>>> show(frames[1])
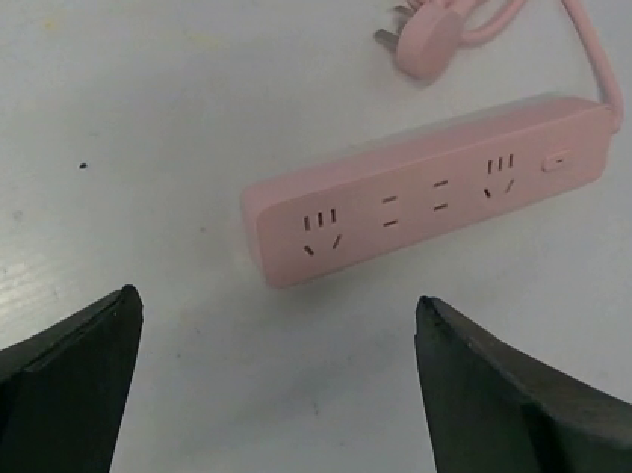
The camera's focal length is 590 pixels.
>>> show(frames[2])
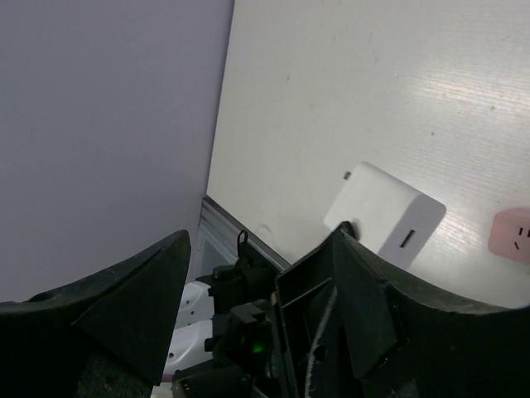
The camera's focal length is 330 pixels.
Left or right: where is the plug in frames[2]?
Right
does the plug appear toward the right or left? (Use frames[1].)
Right
